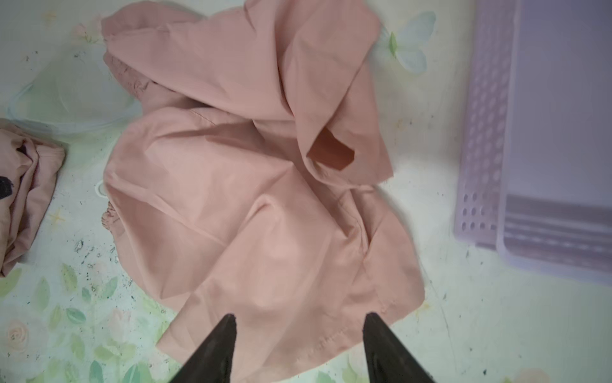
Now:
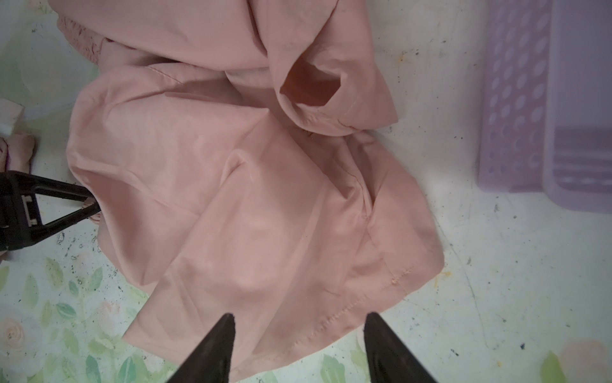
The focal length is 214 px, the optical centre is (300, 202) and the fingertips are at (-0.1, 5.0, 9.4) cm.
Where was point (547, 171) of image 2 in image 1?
[500, 238]
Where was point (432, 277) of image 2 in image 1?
[414, 309]
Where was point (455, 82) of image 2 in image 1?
[439, 150]
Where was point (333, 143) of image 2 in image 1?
[339, 189]
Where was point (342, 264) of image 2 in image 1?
[340, 291]
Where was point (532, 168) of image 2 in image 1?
[491, 232]
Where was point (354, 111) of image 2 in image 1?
[362, 173]
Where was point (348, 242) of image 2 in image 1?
[346, 273]
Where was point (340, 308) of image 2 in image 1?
[337, 330]
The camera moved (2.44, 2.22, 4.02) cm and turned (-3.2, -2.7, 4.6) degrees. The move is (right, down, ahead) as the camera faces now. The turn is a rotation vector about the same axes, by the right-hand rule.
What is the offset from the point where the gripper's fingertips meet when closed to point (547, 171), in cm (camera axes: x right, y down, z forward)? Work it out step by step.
Same point in image 1: (500, 238)
Lens distortion: small, but non-square pixels can throw off triangulation
Estimated depth: about 13.3 cm
Right of the camera = (x - centre x) * depth / focal length = (547 - 300) * 13.3 / 214 = 15.4 cm
Down from the camera = (y - centre y) * depth / focal length = (171 - 202) * 13.3 / 214 = -1.9 cm
Offset = (right, down, depth) - fingertips = (15.4, -1.9, 13.3) - (-0.1, 5.0, 9.4) = (15.5, -6.9, 3.9) cm
If I closed now, would that point be between the fingertips? no
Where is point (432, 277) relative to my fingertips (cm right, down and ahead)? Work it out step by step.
Same point in image 1: (414, 309)
Lens distortion: small, but non-square pixels can throw off triangulation
Estimated depth: about 19.9 cm
Right of the camera: about 12.2 cm
Down from the camera: about 6.5 cm
Offset = (right, down, depth) - fingertips = (12.2, 6.5, 19.9) - (-0.1, 5.0, 9.4) = (12.3, 1.5, 10.5) cm
If I closed now, would that point be between the fingertips? no
